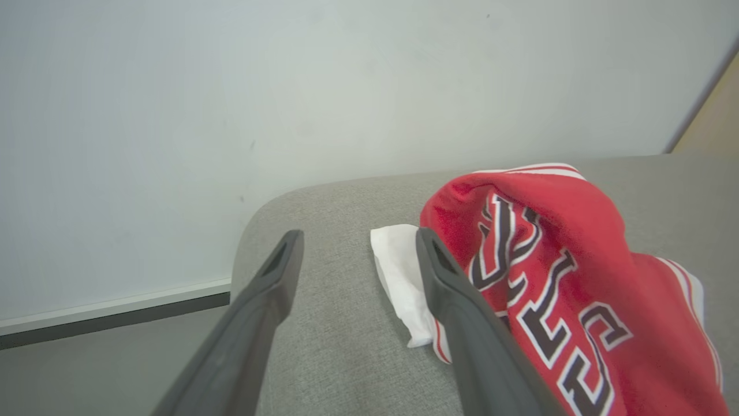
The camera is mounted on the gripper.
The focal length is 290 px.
**Which is at less depth: the point at (105, 381) or the seat located at (346, 335)?**
the seat located at (346, 335)

**Q: distance between the point at (684, 103) and the point at (52, 288)?**
138.6 cm

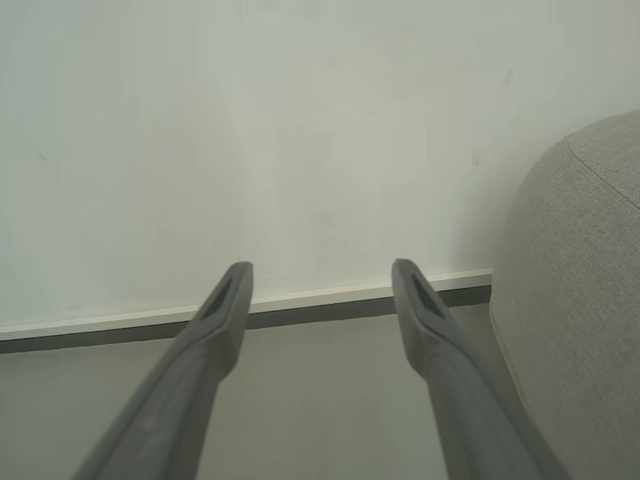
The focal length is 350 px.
**Which is at less depth: the point at (181, 222) or the baseboard located at (92, 324)?**
the point at (181, 222)

**Q: distance between the baseboard located at (92, 324) and the point at (7, 300)?**
14.6 cm

